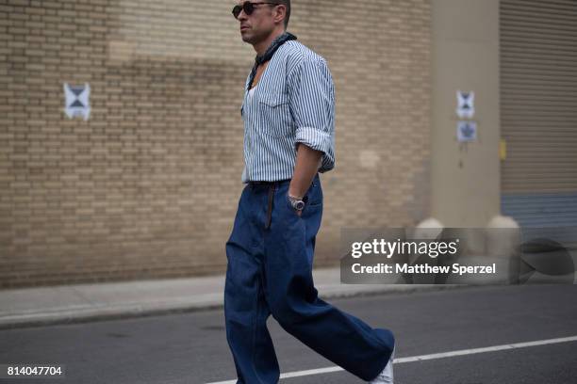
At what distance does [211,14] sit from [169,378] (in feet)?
20.7

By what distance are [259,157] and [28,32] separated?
265 inches

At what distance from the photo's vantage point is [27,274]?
945 cm

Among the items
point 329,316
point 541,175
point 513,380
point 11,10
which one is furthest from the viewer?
point 541,175

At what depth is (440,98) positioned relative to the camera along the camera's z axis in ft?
40.2

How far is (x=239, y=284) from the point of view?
144 inches

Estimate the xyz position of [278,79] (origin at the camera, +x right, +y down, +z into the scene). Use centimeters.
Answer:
(-5, -53, 361)

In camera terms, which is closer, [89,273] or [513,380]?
[513,380]

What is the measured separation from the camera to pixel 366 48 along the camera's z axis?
11.5 metres

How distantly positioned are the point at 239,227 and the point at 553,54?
11114 mm

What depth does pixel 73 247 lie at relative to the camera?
9711mm

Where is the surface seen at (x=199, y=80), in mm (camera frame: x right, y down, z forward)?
(-1215, -1524, 10383)

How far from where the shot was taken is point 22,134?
9.41 m

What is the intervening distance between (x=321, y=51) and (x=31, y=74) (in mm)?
4095

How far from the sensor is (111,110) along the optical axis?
9.89 m

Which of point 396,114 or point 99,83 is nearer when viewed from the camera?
point 99,83

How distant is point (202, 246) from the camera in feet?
34.4

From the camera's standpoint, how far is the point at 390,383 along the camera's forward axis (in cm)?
377

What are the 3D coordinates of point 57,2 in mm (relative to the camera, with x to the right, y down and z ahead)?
(-2895, -2376, 9523)

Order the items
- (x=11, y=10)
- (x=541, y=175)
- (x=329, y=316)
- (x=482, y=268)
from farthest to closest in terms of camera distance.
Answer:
1. (x=541, y=175)
2. (x=482, y=268)
3. (x=11, y=10)
4. (x=329, y=316)

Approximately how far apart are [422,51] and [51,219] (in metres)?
6.19

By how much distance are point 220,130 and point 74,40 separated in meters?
2.24

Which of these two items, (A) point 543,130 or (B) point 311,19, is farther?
(A) point 543,130
